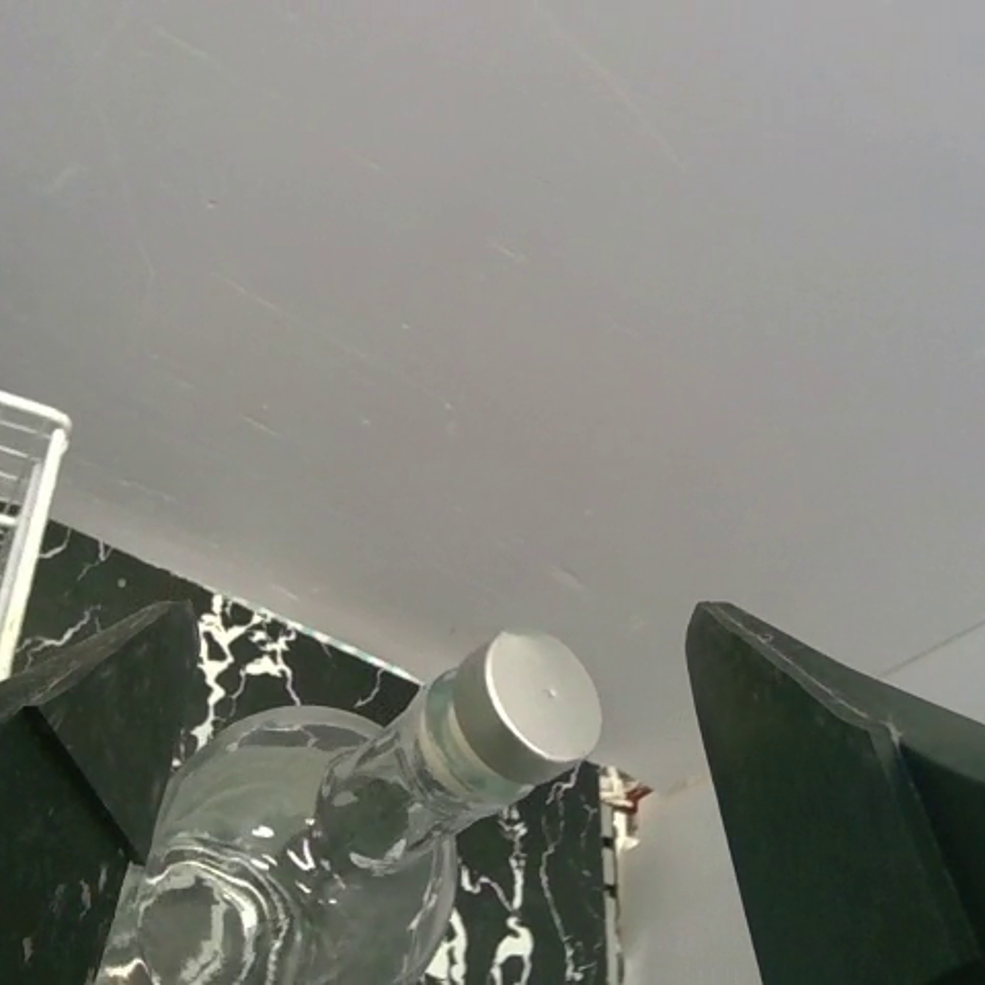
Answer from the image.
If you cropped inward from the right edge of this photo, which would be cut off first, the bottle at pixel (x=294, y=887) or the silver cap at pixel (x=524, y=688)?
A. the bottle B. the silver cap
B
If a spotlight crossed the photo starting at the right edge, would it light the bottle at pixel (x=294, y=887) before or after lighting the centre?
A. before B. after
B
